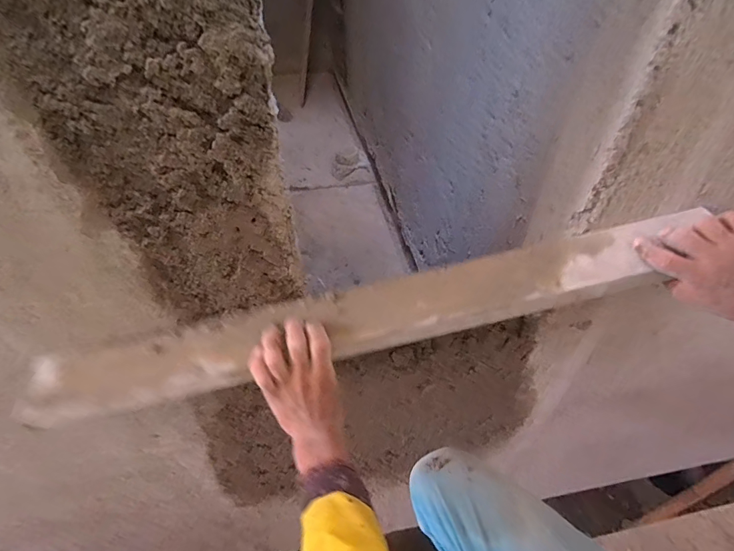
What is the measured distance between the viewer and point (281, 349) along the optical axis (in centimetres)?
42.5

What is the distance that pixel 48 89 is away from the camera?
290mm

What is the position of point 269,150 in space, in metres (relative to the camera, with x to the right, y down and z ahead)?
(-0.087, -0.111, 0.365)

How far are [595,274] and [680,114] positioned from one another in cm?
17.3

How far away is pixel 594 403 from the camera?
865 millimetres

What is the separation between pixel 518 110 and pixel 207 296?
0.482 meters

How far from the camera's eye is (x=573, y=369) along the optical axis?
2.514ft

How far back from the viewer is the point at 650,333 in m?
0.743

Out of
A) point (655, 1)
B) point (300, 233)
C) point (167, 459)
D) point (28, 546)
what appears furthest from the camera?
point (300, 233)

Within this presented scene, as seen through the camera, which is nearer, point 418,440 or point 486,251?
point 486,251

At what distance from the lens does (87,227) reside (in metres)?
0.369

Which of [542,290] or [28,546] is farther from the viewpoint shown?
[28,546]

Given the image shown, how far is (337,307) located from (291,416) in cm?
12.9

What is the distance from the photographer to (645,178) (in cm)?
46.2

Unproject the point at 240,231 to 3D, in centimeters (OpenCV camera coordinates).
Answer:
(-12.6, -4.4, 40.6)

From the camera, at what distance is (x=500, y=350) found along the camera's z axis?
668mm

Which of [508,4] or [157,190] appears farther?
[508,4]

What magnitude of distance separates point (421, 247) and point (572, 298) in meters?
0.728

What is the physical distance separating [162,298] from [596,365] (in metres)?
0.749

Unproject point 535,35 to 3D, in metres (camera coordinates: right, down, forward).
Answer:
(0.209, -0.298, 0.515)

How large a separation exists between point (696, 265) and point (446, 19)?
0.615 m

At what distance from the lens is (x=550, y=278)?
1.521ft

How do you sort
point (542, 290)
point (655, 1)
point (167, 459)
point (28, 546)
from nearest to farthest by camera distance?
point (655, 1), point (542, 290), point (167, 459), point (28, 546)
